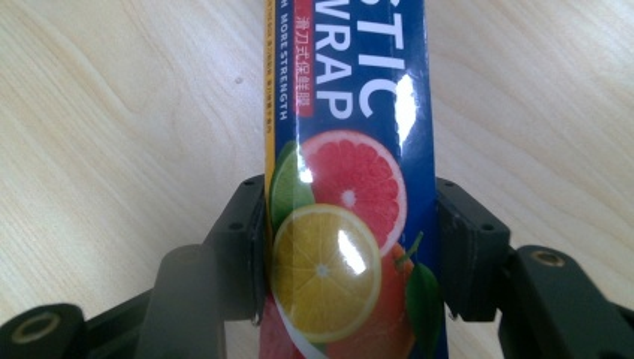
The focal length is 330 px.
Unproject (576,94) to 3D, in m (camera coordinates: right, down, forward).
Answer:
(0.126, -0.041, 0.156)

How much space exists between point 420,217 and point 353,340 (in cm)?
3.1

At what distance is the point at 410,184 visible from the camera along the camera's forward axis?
0.246ft

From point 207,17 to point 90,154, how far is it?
85 mm

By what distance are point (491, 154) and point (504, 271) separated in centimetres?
10.1

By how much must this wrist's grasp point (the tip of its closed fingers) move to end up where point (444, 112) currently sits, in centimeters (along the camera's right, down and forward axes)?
(5.2, -4.0, 4.2)

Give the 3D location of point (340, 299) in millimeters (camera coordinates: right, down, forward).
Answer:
(5, 25, 68)

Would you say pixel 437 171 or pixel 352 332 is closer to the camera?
pixel 352 332

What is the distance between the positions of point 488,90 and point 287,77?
122mm

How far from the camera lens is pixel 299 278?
0.223 ft

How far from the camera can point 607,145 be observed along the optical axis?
0.154 metres

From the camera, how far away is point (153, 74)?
0.504ft

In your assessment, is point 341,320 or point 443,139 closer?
point 341,320

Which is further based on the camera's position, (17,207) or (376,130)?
(17,207)

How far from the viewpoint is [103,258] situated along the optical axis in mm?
145

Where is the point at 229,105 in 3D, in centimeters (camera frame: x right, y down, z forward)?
(-4.1, -3.5, 15.3)

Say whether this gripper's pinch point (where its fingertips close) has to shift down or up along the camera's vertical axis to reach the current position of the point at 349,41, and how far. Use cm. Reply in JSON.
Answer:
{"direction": "up", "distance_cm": 4.1}

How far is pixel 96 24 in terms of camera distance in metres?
0.156

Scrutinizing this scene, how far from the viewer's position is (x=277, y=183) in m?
0.072

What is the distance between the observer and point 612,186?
15.2 centimetres

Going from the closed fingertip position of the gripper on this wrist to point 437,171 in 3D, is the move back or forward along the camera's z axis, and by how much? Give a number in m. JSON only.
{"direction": "forward", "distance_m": 0.039}

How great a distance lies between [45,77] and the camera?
0.501ft

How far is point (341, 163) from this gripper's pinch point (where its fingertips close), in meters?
0.043
